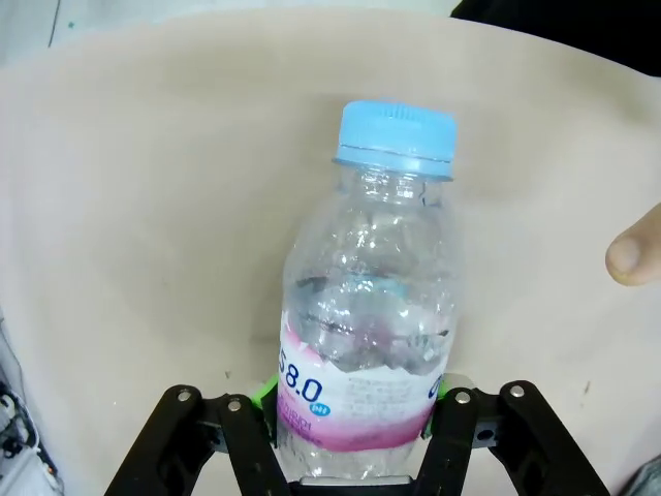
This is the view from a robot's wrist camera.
Find out if pixel (248, 205) is farther than 5 cm from the camera
Return JSON.
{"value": true}

What's the 3D distance the bottle at (371, 309) to pixel (163, 472) (cm)? Return JSON.
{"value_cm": 7.0}

Measure pixel (248, 205) to pixel (289, 444), straight line. Give it in cm. Return JSON.
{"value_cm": 8.4}

nearer the camera? the bottle at (371, 309) or pixel (475, 112)
Return JSON.
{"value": "bottle at (371, 309)"}

